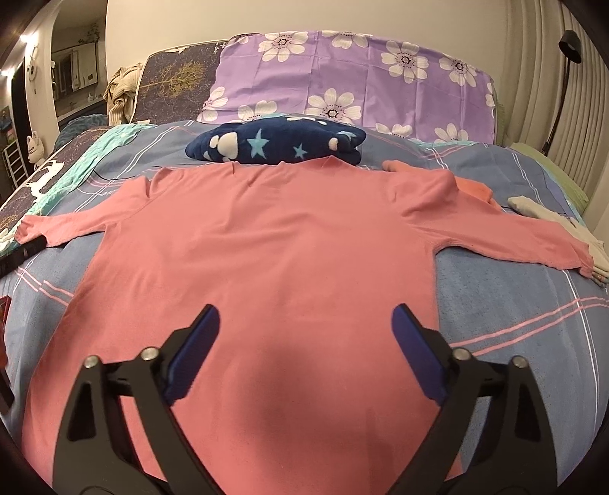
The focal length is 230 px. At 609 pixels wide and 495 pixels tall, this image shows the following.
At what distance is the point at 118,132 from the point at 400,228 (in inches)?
35.89

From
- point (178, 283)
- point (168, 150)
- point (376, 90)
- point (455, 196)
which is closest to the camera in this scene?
point (178, 283)

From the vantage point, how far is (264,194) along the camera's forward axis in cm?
30.3

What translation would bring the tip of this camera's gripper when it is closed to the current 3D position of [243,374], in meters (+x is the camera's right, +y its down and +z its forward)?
(-0.043, 0.054, 0.007)

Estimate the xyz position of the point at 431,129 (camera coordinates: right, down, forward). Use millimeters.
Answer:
(585, -514, 869)

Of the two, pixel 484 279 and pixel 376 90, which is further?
pixel 376 90

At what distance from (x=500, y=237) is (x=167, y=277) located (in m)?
0.406

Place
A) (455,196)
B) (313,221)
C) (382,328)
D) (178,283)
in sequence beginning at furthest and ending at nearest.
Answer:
(455,196), (313,221), (178,283), (382,328)

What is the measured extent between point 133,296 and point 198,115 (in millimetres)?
1021

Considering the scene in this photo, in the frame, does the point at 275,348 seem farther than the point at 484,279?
No

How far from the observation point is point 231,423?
0.360ft

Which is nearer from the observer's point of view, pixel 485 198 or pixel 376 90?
pixel 485 198

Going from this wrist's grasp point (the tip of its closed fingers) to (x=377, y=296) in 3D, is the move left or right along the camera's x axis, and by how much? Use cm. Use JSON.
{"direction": "right", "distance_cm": 6.1}

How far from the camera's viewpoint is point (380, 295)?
19.0cm

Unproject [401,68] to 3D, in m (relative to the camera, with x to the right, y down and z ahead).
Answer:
(0.455, -0.811, 0.806)

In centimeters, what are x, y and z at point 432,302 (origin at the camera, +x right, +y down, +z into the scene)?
(11.7, 5.6, 18.4)

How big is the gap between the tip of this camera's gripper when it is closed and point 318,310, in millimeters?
54

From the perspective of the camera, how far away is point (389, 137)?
0.684 metres

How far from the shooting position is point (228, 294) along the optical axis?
18.4 cm

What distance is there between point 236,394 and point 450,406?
13.0cm

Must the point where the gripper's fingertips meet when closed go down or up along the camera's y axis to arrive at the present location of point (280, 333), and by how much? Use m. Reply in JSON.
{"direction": "down", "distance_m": 0.032}

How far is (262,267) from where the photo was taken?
0.689 feet

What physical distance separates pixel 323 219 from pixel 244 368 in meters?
0.179

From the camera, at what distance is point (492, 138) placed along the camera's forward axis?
82.6cm

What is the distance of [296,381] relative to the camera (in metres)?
0.136

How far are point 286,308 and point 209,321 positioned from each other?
88 mm

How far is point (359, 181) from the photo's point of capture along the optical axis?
1.112 feet
